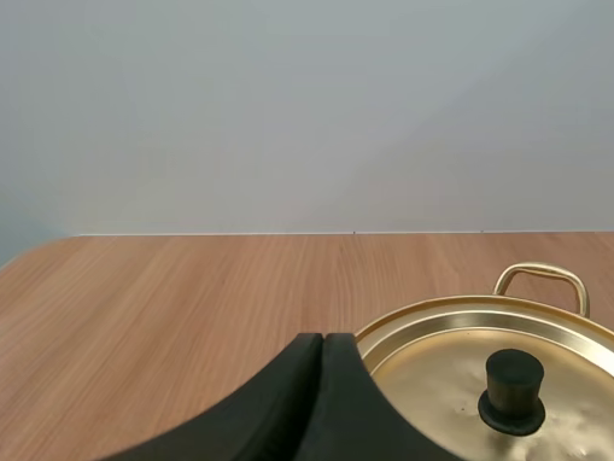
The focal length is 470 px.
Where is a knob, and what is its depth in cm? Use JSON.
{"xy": [510, 408], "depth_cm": 18.4}
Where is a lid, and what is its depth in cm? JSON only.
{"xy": [580, 430], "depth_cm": 18.9}
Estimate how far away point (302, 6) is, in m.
0.401
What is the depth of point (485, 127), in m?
0.455
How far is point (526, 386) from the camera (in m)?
0.177
